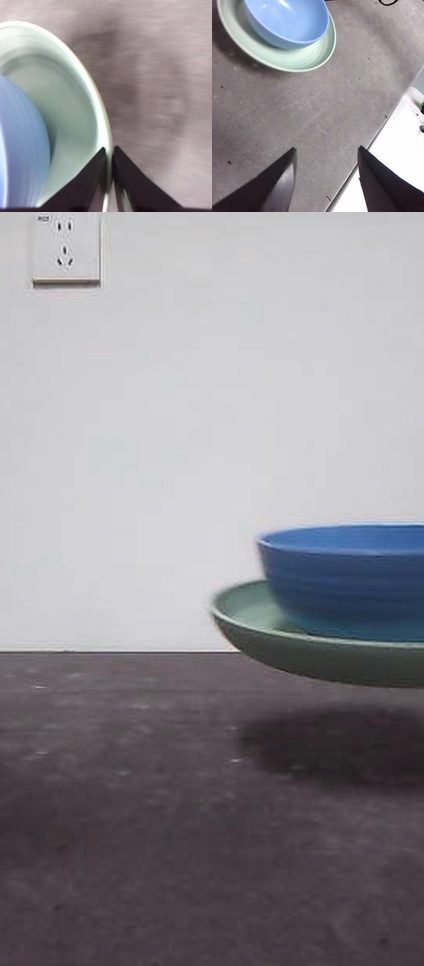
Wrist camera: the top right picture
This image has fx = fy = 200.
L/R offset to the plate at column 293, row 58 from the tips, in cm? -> 7.1 cm to the left.
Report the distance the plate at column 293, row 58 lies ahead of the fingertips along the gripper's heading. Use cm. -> 31.5 cm.
